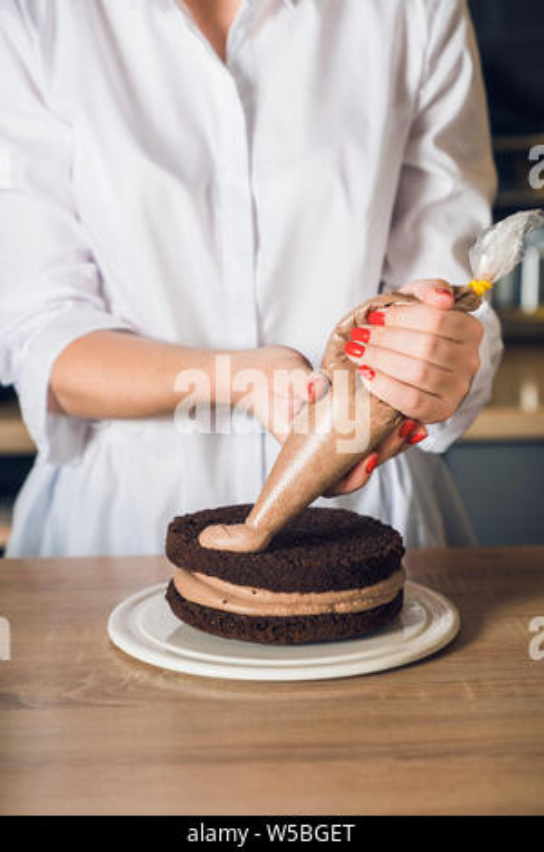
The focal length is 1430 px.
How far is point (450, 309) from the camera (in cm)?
111.7
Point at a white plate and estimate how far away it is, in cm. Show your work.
Position in the image: (278, 662)
Edges: (115, 644), (456, 633)
Span in the image = √((456 - 115)² + (644 - 633)²) = 341 px
True span ≈ 26.2 cm
Distance = focal length · true span / span in the image = 1430 · 26.2 / 341 = 109.9 cm
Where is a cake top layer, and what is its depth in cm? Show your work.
Position in the image: (292, 551)
Edges: (167, 548), (403, 553)
Span in the image = √((403 - 167)² + (553 - 548)²) = 236 px
True span ≈ 18.5 cm
Distance = focal length · true span / span in the image = 1430 · 18.5 / 236 = 112.1 cm
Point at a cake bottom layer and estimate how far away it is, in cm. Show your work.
Position in the image: (281, 624)
Edges: (173, 611), (390, 620)
Span in the image = √((390 - 173)² + (620 - 611)²) = 217 px
True span ≈ 16.8 cm
Distance = focal length · true span / span in the image = 1430 · 16.8 / 217 = 110.7 cm
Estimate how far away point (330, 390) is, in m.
1.134
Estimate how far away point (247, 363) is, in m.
1.335
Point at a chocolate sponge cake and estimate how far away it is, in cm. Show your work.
Position in the image: (289, 579)
Edges: (171, 582), (403, 575)
Span in the image = √((403 - 171)² + (582 - 575)²) = 232 px
True span ≈ 18.1 cm
Distance = focal length · true span / span in the image = 1430 · 18.1 / 232 = 111.6 cm
